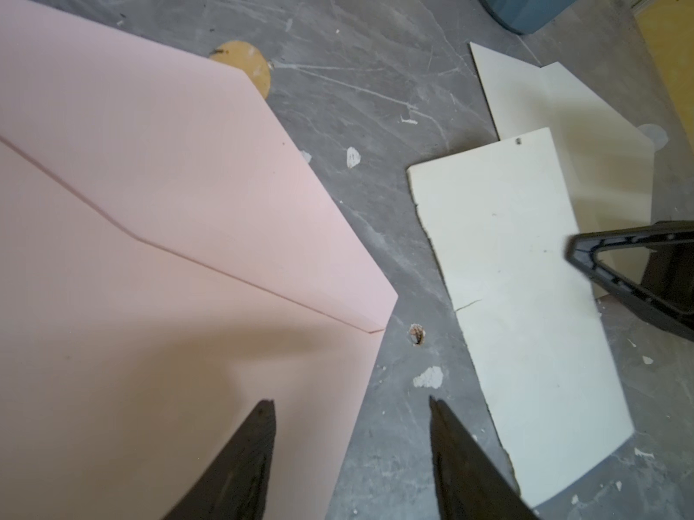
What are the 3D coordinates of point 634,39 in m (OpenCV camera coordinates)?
(0.515, -0.370, 0.507)

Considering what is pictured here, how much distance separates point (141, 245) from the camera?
0.11m

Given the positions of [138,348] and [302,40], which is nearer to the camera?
[138,348]

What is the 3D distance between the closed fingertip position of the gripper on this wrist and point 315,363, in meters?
0.04

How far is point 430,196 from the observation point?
177 mm

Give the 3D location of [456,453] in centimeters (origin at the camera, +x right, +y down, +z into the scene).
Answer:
(2.6, 4.3, 7.1)

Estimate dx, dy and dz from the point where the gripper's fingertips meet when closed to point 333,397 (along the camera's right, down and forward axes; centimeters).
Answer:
(-0.6, 0.8, 3.1)

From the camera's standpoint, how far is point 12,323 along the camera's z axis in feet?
0.29

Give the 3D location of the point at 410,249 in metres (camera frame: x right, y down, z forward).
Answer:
(0.036, -0.006, 0.166)

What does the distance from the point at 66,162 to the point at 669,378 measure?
0.44m

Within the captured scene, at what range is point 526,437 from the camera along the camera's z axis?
17.0cm

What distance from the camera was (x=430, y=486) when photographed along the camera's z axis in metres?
0.14

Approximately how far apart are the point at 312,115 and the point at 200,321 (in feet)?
0.37

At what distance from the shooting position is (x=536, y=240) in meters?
0.19

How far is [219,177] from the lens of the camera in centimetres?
12.8

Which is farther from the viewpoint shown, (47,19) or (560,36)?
(560,36)

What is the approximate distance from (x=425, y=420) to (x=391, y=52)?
218 mm

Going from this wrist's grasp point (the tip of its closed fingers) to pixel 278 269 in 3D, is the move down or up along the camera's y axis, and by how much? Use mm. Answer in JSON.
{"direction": "up", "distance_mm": 44}

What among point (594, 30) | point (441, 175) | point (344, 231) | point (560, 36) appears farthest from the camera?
point (594, 30)

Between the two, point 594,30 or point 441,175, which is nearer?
point 441,175

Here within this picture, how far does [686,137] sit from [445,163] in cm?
61.9

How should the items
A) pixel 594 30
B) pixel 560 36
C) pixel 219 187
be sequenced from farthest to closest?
pixel 594 30 → pixel 560 36 → pixel 219 187

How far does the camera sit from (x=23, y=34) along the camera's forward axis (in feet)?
0.35

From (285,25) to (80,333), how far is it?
6.82 inches

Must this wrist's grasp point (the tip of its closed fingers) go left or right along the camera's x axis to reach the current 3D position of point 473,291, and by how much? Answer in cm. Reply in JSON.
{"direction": "right", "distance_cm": 7.6}

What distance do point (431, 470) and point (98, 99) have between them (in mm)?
208

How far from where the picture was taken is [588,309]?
19.3 centimetres
